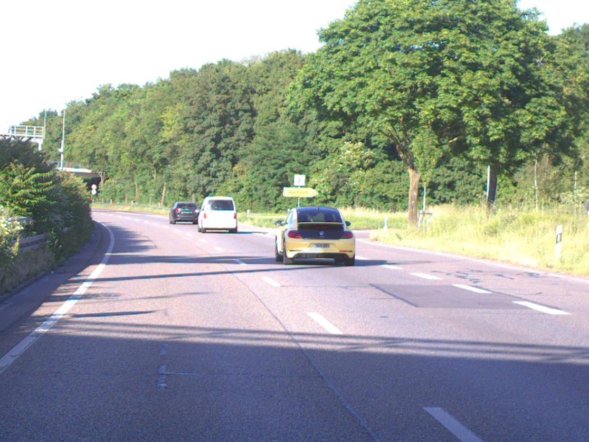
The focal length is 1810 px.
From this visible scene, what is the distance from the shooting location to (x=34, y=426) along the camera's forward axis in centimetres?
1191

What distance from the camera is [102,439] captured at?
37.3 ft

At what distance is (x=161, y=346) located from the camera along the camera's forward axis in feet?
60.6

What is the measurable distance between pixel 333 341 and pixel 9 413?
745cm

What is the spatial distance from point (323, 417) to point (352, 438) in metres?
1.06

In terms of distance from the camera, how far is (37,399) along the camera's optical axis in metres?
13.6

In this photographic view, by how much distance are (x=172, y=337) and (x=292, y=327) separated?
210 centimetres

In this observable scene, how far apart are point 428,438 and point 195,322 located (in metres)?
10.7

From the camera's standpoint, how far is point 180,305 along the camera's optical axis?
2580cm

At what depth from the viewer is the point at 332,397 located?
14.1m

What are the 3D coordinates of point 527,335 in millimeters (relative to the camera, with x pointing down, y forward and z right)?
(1312, 20958, 2686)

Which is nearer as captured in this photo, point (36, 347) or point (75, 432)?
point (75, 432)

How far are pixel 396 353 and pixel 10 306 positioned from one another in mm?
8291

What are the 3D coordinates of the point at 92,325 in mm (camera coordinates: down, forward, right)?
(1237, 21578, -2416)

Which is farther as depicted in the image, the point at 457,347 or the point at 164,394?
the point at 457,347

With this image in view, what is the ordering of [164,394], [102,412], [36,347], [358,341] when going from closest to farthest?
[102,412] < [164,394] < [36,347] < [358,341]

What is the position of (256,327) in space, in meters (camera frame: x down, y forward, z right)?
(1.25, 21.43, -0.45)

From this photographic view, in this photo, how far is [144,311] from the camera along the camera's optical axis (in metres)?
24.2

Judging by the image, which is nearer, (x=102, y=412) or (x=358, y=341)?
(x=102, y=412)

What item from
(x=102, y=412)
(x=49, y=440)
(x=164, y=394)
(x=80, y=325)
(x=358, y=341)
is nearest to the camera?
(x=49, y=440)

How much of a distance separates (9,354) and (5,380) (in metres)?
2.36

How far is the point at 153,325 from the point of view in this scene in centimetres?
2166

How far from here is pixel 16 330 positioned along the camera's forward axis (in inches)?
807
